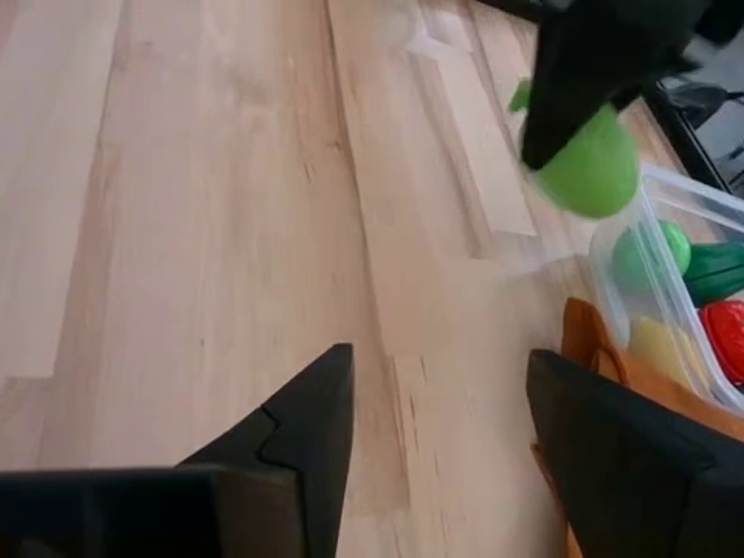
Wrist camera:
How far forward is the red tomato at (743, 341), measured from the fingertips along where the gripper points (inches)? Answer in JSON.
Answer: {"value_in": 7.4}
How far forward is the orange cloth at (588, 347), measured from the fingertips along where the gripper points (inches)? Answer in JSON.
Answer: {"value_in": 6.1}
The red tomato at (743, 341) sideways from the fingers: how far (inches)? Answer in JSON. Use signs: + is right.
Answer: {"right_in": 8.4}
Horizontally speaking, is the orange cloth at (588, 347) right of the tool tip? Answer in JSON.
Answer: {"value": true}
